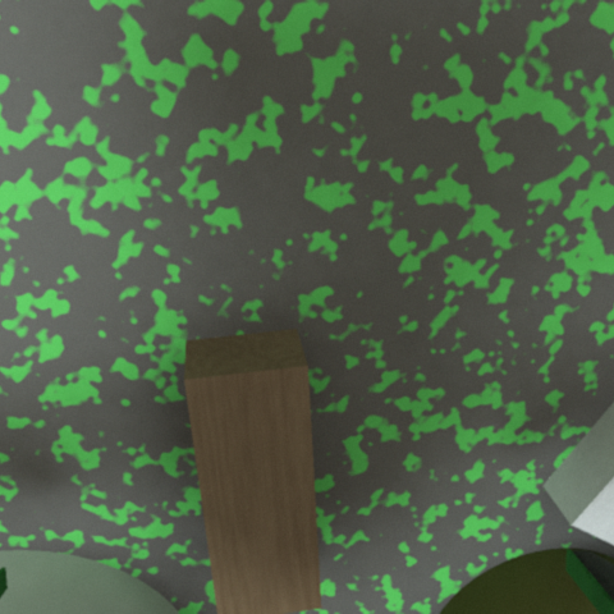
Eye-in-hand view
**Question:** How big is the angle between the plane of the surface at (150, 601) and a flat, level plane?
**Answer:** 85°

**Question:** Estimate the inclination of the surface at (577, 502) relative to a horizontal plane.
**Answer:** 90°

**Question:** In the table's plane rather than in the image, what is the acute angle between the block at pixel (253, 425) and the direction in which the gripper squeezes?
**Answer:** 88°

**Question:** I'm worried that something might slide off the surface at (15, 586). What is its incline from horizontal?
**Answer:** 85°

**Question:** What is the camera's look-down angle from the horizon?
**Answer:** 65°

